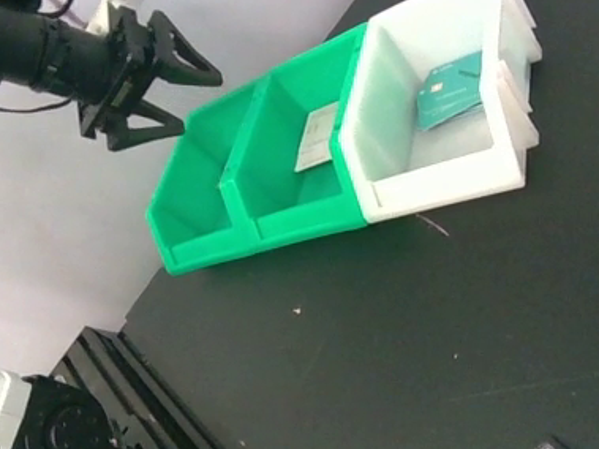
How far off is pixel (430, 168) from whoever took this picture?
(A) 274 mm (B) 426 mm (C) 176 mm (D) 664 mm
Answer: (B) 426 mm
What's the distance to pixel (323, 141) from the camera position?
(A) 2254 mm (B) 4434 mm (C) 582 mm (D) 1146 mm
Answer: (C) 582 mm
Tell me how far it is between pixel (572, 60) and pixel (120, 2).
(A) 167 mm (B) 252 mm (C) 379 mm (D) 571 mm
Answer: (C) 379 mm
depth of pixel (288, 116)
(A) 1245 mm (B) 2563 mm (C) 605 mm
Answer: (C) 605 mm
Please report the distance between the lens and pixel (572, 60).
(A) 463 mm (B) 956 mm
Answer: (A) 463 mm
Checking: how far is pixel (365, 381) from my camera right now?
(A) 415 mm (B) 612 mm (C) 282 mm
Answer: (A) 415 mm
